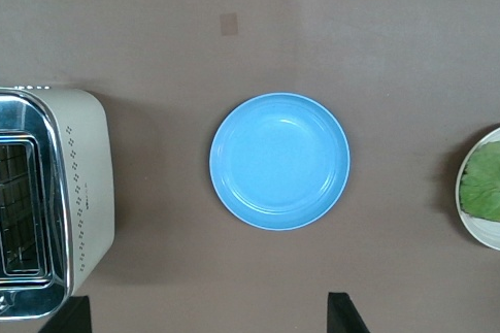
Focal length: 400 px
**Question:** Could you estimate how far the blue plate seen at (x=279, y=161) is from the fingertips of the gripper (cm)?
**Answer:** 42.6 centimeters away.

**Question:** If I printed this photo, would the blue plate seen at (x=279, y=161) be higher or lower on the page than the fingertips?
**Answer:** The blue plate seen at (x=279, y=161) is higher in the photo.

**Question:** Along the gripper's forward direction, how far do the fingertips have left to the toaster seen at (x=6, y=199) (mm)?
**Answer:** About 261 millimeters along the axis.

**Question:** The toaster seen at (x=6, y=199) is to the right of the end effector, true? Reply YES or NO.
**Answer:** NO

